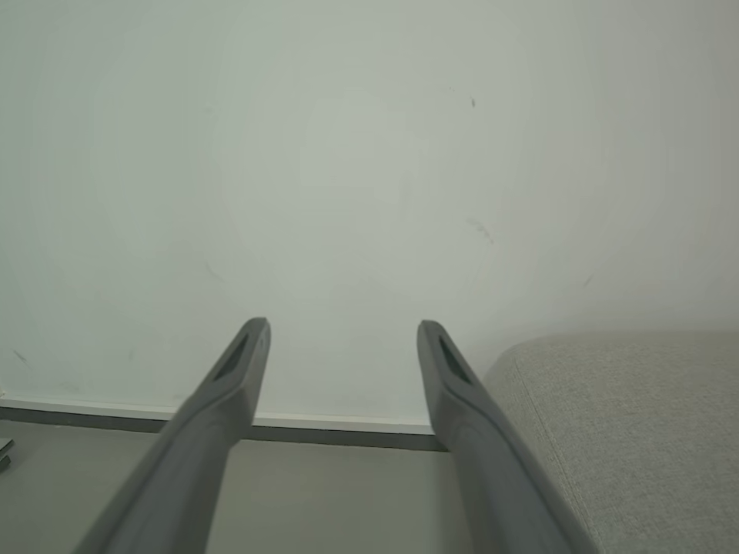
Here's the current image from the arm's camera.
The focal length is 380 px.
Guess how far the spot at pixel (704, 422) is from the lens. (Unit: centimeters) It's about 29.0 centimeters away.
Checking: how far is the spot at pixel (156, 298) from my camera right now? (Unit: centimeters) It's about 64.4 centimeters away.
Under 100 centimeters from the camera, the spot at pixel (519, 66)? yes
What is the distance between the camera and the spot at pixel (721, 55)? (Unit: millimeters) I'd say 459 millimeters.
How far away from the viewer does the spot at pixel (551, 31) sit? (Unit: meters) It's 0.468 meters away.
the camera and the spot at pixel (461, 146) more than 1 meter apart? no
